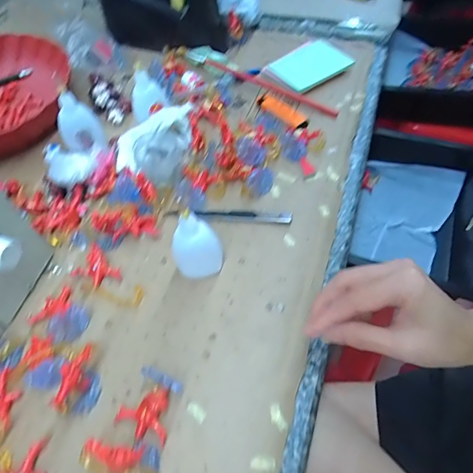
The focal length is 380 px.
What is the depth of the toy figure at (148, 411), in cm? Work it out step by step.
Opposite edges: (171, 376), (136, 441)
Physical size ≈ 6.0 cm
Size in pixels = √((171 − 136)² + (441 − 376)²) = 74 px
Depth = focal length × physical size ÷ size in pixels = 380 × 6.0 ÷ 74 = 30.8 cm
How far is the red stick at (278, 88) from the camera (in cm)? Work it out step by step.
Opposite edges: (206, 60), (338, 115)
Physical size ≈ 19.7 cm
Size in pixels = √((338 − 206)² + (115 − 60)²) = 143 px
Depth = focal length × physical size ÷ size in pixels = 380 × 19.7 ÷ 143 = 52.3 cm
